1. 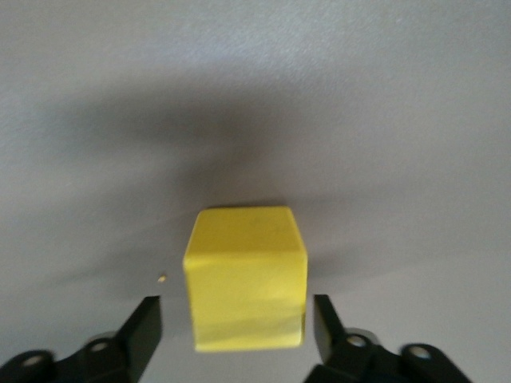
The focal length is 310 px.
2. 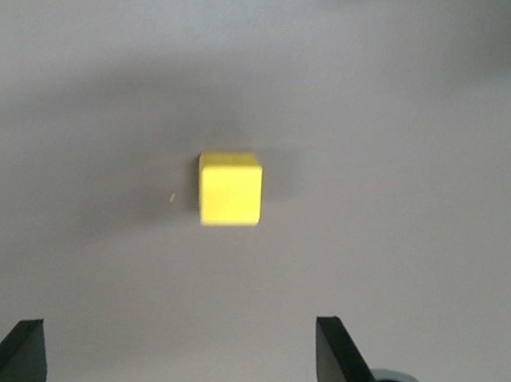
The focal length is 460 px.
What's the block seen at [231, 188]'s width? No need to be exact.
5 centimeters
